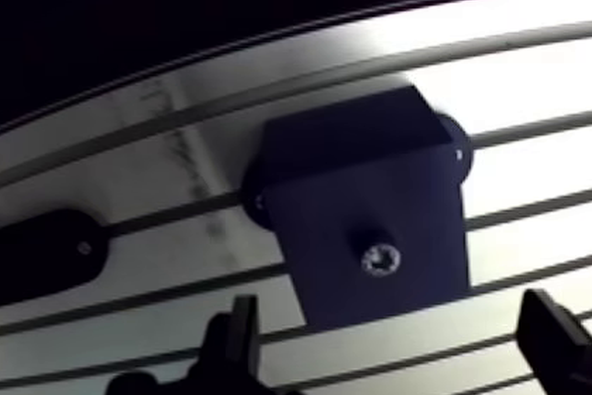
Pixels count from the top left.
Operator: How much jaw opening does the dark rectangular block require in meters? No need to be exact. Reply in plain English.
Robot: I'd estimate 0.08 m.
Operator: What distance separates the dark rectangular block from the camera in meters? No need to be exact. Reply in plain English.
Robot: Roughly 0.20 m.
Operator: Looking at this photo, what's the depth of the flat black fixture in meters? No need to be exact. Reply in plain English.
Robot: About 0.28 m from the camera.
